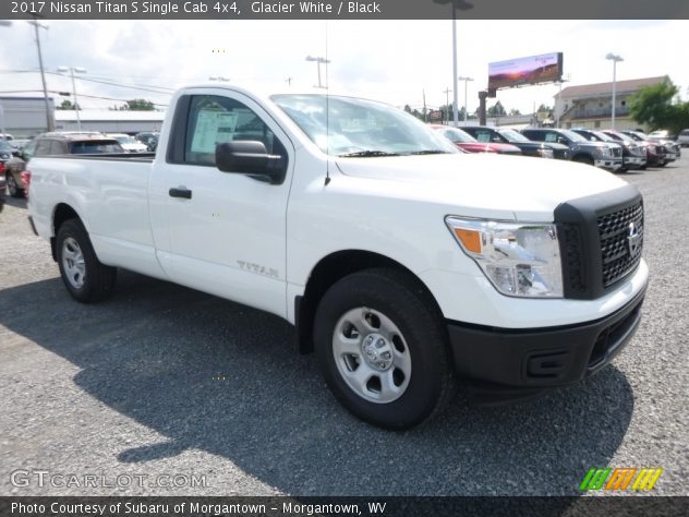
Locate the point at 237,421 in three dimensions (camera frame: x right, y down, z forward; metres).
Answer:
(-0.62, 0.94, 3.19)

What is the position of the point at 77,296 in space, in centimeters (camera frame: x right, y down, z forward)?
(-261, 37, 537)

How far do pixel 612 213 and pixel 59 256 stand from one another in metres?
5.05

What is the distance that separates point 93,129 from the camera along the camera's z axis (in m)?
73.0

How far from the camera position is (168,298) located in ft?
18.3

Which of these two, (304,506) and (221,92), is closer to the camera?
(304,506)

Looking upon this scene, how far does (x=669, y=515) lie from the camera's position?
240 centimetres

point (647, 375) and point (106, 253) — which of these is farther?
point (106, 253)

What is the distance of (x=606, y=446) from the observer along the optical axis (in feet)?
9.46

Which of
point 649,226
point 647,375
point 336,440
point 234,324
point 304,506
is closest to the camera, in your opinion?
point 304,506

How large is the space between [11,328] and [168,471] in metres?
2.93

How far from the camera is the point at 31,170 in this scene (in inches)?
227

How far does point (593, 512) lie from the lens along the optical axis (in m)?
2.42

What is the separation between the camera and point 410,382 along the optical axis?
113 inches

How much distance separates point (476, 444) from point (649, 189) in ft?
45.4

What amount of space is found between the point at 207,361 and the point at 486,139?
14968 mm

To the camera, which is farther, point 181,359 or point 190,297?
point 190,297

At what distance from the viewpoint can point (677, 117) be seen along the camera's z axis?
61.6 meters

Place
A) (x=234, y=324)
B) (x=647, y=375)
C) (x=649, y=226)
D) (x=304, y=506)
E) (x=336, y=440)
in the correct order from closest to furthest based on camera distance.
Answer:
(x=304, y=506) → (x=336, y=440) → (x=647, y=375) → (x=234, y=324) → (x=649, y=226)

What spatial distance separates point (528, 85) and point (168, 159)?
63368 mm

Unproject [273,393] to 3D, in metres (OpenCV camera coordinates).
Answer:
(-0.46, 0.86, 3.53)

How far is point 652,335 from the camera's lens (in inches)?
168

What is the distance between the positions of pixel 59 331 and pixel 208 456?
2536 mm
